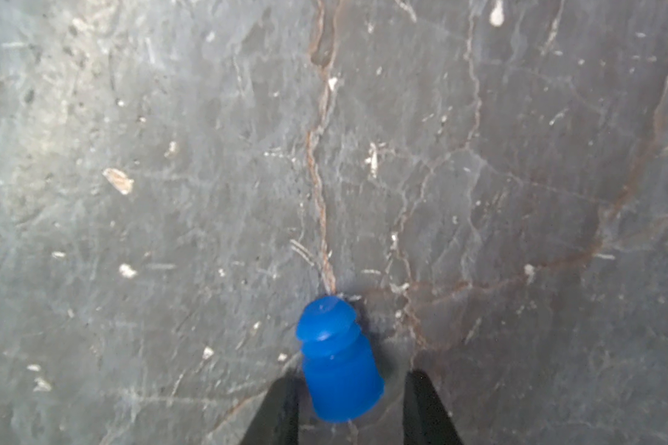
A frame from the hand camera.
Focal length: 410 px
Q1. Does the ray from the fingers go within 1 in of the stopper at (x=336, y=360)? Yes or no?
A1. Yes.

